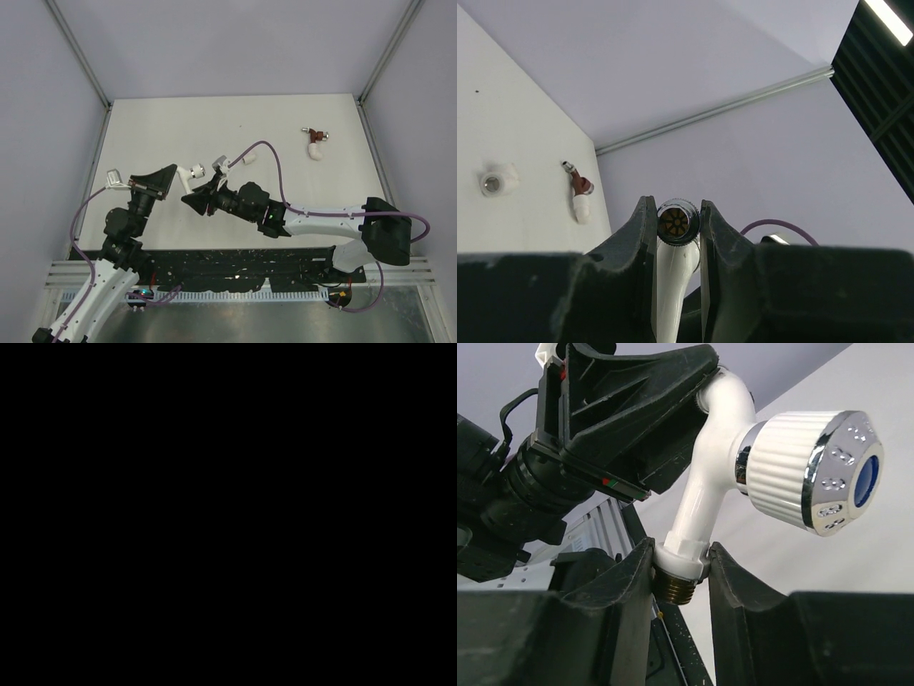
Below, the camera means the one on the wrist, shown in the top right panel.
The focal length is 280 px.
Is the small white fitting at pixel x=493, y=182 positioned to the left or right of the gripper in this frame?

Easy: left.

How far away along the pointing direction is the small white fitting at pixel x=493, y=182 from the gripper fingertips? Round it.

Still 17 centimetres.

